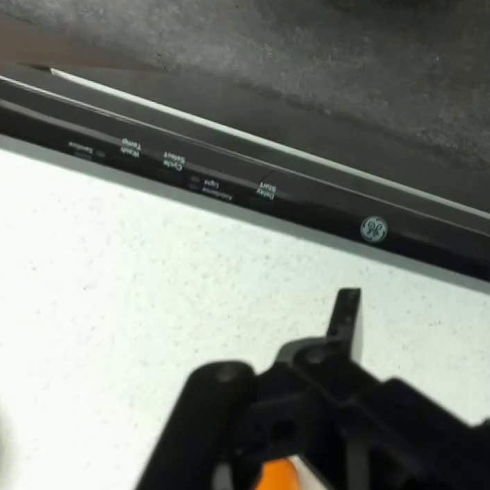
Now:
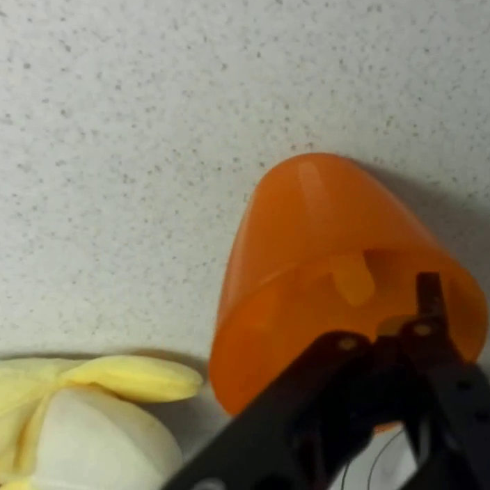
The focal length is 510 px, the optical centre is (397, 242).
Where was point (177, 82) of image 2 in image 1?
hidden
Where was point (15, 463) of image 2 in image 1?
out of view
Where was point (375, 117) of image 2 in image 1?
hidden
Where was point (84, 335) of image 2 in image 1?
out of view
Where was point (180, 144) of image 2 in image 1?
hidden
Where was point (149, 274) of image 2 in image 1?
out of view
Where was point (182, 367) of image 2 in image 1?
out of view
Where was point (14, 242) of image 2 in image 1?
out of view
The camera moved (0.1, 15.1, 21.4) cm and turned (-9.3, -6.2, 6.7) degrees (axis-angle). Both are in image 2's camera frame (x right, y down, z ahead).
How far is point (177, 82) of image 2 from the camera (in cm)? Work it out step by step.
Match in image 1: hidden, so can't triangulate
Estimated depth: about 18.6 cm
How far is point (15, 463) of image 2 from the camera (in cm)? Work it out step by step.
Match in image 1: out of view, so can't triangulate
Estimated depth: about 20.0 cm
